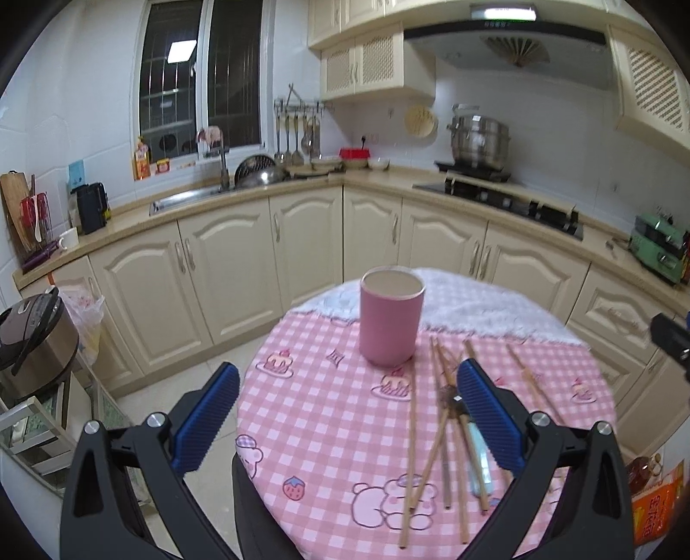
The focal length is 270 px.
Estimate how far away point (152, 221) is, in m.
0.810
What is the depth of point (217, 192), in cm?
124.2
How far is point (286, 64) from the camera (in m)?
1.283
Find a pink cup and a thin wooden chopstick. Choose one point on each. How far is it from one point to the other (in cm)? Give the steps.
Pink cup: pixel (379, 337), depth: about 32.6 cm
Thin wooden chopstick: pixel (413, 390), depth: about 30.8 cm
Gap in the image plane: about 7.8 cm
Depth gap = 32.6 - 30.8 = 1.8 cm
Straight-line distance = sqrt(gap in the image plane^2 + depth gap^2) = sqrt(7.8^2 + 1.8^2) = 8.0 cm
